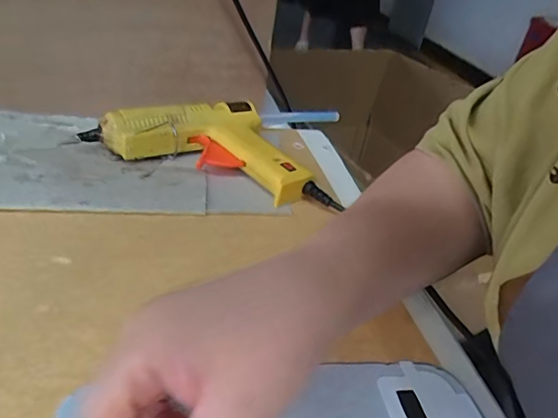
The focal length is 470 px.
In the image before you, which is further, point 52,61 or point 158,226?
point 52,61

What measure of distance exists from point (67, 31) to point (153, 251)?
0.36 meters

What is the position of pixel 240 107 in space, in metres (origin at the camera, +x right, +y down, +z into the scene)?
(-0.041, -0.108, 0.497)

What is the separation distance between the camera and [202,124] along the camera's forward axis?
1.534 feet

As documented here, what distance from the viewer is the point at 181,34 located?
1.939 ft

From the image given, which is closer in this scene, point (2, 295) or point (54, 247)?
point (2, 295)

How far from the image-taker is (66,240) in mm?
338

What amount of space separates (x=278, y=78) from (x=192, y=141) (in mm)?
352

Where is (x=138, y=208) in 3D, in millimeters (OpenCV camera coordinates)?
(-115, 0, 377)

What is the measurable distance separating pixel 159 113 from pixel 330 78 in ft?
3.92

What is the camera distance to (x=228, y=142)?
454 mm

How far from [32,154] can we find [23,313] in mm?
197

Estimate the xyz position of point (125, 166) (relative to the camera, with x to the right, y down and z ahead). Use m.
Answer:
(-0.143, -0.039, 0.426)

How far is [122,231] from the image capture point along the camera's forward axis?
0.35 meters

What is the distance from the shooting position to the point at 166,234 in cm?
36.2

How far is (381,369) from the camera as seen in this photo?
278mm

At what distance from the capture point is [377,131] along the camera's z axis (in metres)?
1.80

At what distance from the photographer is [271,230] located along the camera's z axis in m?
0.39

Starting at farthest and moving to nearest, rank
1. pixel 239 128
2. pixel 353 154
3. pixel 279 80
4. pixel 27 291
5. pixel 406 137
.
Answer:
pixel 406 137
pixel 353 154
pixel 279 80
pixel 239 128
pixel 27 291

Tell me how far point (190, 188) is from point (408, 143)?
172.6 cm

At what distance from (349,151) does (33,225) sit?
58.74 inches

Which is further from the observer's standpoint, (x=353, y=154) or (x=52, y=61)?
(x=353, y=154)

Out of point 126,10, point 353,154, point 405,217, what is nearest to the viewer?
point 405,217
